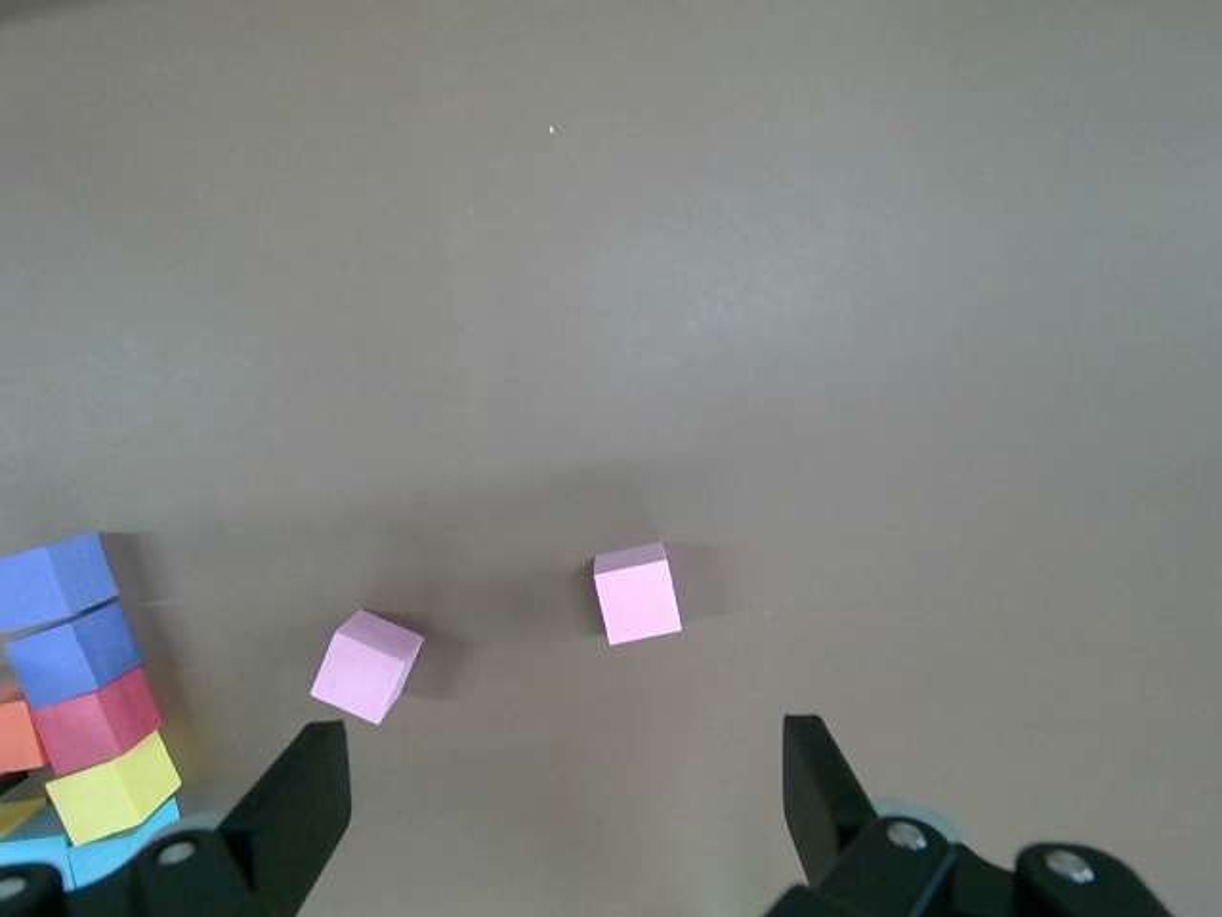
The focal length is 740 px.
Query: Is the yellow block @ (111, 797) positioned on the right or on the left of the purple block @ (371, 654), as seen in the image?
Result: Left
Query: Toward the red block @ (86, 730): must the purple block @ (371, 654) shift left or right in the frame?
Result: Left
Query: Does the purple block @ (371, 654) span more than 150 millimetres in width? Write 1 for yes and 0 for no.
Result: 0
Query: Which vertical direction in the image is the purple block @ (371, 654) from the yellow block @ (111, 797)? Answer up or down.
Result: Up
